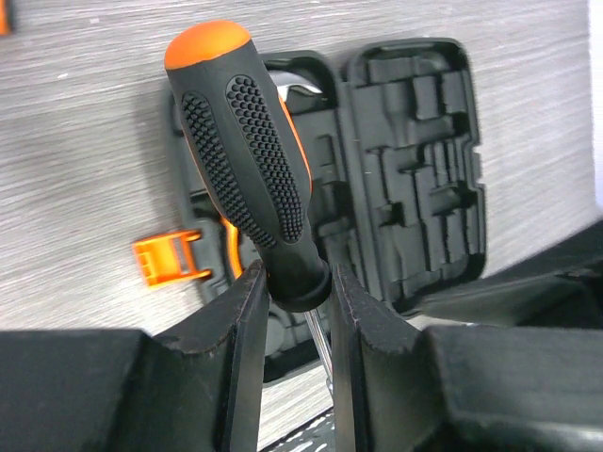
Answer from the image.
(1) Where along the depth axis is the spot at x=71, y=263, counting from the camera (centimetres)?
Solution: From the lens, the spot at x=71, y=263 is about 25.5 cm away.
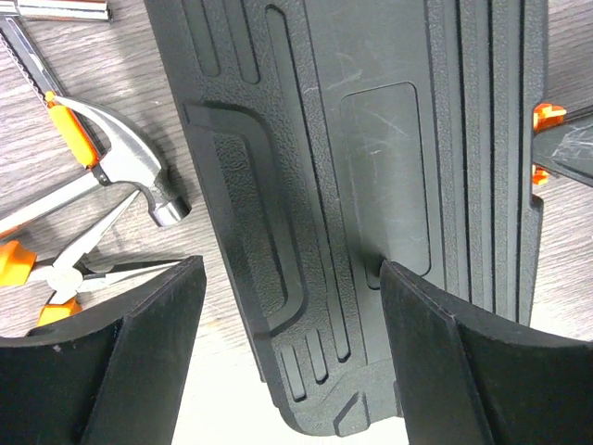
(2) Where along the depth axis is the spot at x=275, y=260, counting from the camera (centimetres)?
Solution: From the lens, the spot at x=275, y=260 is about 13.9 cm away.
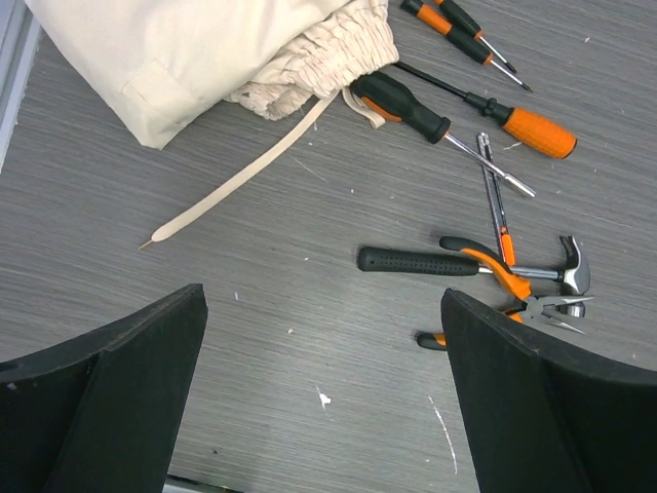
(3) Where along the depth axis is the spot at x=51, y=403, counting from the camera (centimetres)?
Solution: From the lens, the spot at x=51, y=403 is about 6.6 cm away.
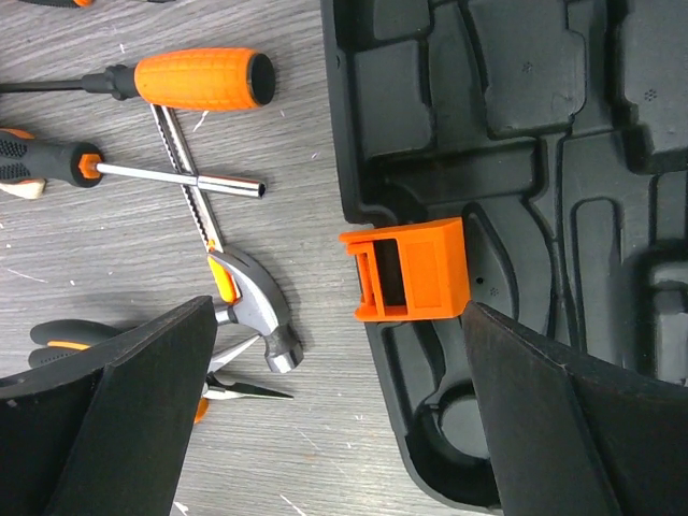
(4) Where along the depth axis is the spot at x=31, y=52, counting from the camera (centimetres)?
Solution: From the lens, the spot at x=31, y=52 is about 23.0 cm away.
